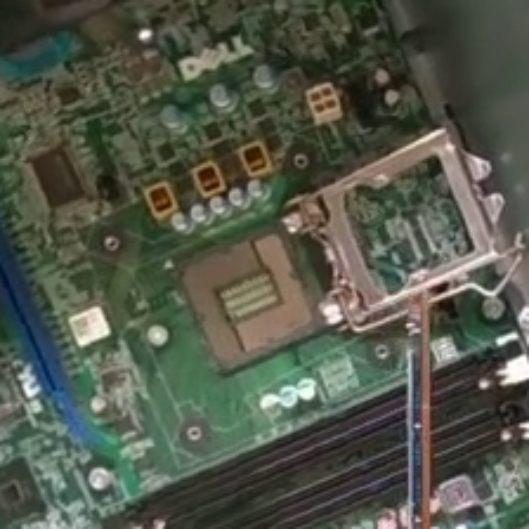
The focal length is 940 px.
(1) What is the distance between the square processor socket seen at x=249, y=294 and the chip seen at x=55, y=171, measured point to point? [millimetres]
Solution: 83 mm
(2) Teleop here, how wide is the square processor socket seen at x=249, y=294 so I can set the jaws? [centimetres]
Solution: 3.9 cm
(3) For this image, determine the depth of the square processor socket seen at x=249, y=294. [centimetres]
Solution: 34.0 cm
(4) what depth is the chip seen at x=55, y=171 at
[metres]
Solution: 0.337 m
